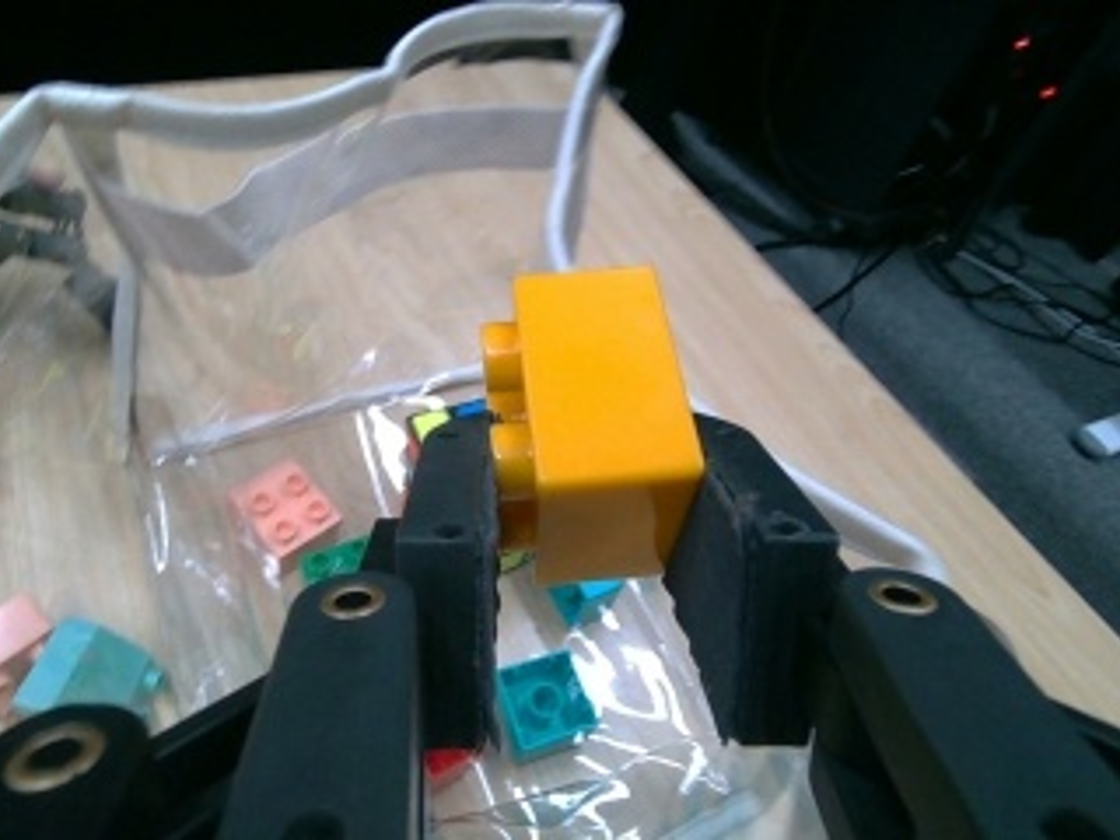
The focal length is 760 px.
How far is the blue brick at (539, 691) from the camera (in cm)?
27.2
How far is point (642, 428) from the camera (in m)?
0.089
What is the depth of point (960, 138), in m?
1.631
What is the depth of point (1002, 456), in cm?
137.8
